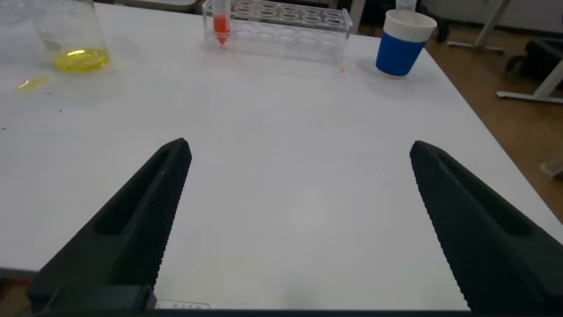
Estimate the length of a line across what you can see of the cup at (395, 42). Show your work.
Physical size ≈ 6.5 cm
Opposite edges: (381, 39), (423, 48)
Size in pixels = √((423 − 381)² + (48 − 39)²) = 43 px
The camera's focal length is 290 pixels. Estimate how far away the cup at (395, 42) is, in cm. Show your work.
Depth = focal length × physical size ÷ size in pixels = 290 × 6.5 ÷ 43 = 43.8 cm
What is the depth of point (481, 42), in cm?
266.3
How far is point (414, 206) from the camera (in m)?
0.292
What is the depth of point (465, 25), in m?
3.207
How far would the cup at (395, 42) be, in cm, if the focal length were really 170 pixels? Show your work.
Depth = focal length × physical size ÷ size in pixels = 170 × 6.5 ÷ 43 = 25.7 cm
